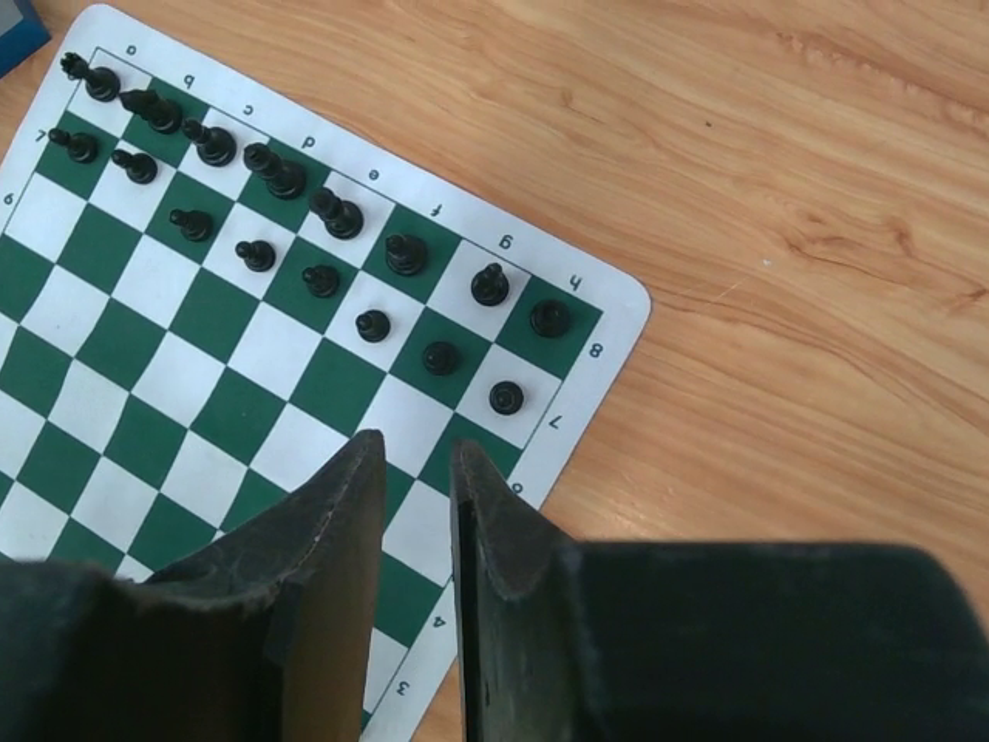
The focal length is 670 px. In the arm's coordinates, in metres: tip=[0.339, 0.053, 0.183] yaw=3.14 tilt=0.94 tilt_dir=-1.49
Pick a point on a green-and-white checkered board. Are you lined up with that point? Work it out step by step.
Green-and-white checkered board: at (136, 385)
Where the gripper would land if it went straight down: (474, 425)
Offset right in the image ≈ -0.172 m
Offset up in the image ≈ 0.021 m
Image right, in the arm's axes = (cos(yaw), sin(yaw)) = (cos(3.14), sin(3.14)) = (-1.000, 0.002)
Image up, in the arm's axes = (-sin(yaw), cos(yaw)) = (-0.002, -1.000)
Move = offset right · image right + offset up · image up = -0.172 · (-1.000, 0.002) + 0.021 · (-0.002, -1.000) = (0.172, -0.021) m
Target = tip + move = (0.339, 0.053) + (0.172, -0.021) = (0.511, 0.032) m
Length of the move = √(0.172² + (-0.021)²) = 0.173 m
Lined up (within 0.02 m)? 0.173 ≥ 0.02, so no
